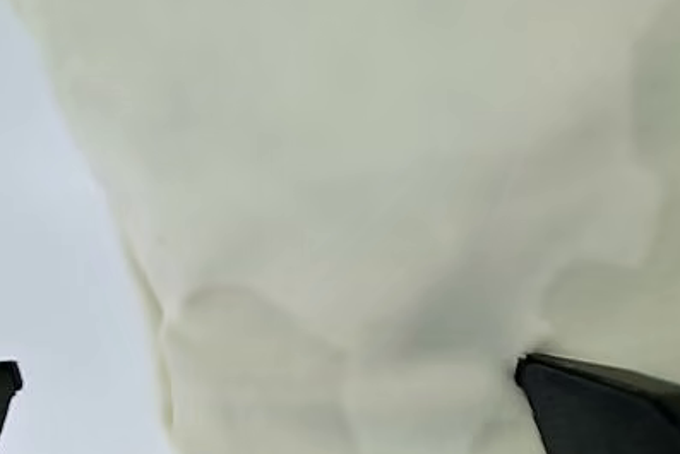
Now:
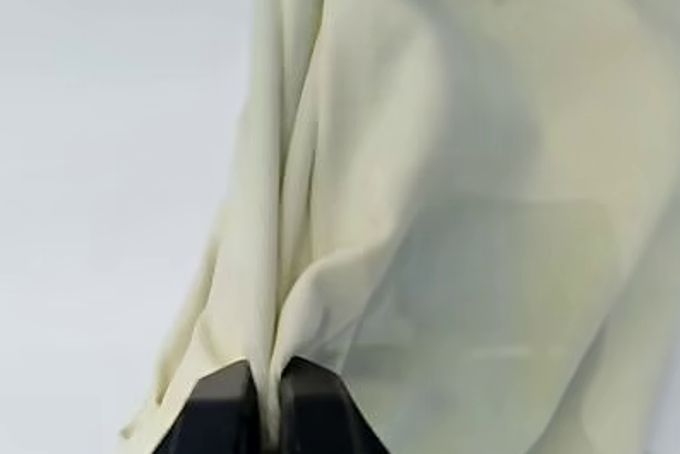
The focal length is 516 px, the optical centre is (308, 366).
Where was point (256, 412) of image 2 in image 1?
on the gripper
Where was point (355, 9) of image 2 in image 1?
out of view
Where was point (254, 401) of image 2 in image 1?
on the gripper
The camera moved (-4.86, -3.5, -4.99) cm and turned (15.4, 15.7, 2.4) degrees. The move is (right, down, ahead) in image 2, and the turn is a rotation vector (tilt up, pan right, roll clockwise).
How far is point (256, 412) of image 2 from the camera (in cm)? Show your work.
Match in image 1: it moves with the camera, so can't triangulate
Estimated depth ≈ 7.9 cm
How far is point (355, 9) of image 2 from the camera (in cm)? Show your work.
Match in image 1: out of view, so can't triangulate
Estimated depth ≈ 11.5 cm
